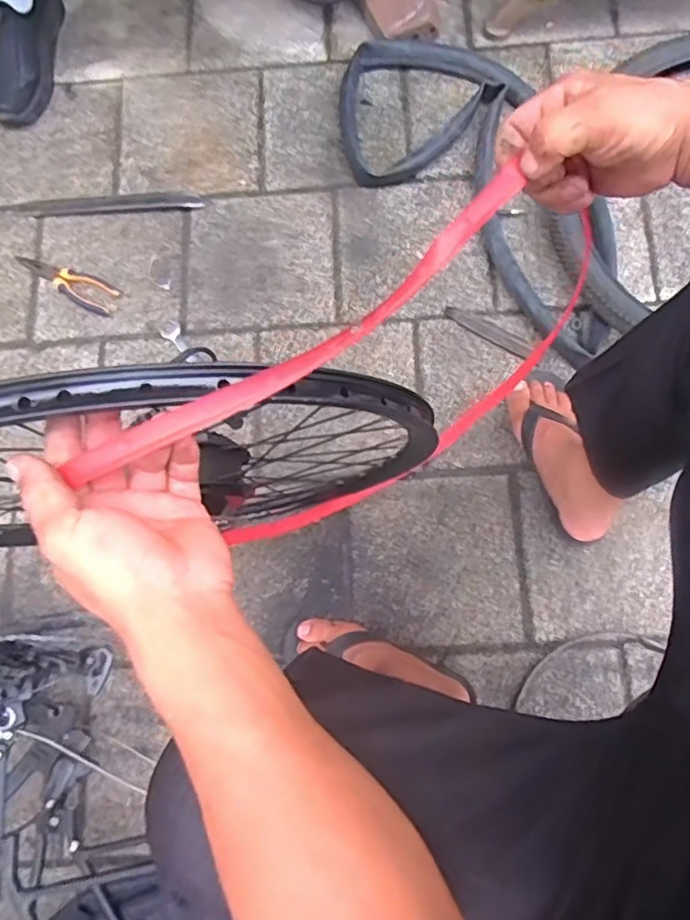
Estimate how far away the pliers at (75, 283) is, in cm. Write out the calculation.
Opposite edges: (15, 257), (111, 305)
Real span across the line of sight ≈ 17.2 cm
Apparent span = sqrt((111 - 15)^2 + (305 - 257)^2) = 107 px
Focal length ≈ 620 px
Distance from the camera = focal length * real span / apparent span = 620 * 17.2 / 107 = 99.7 cm
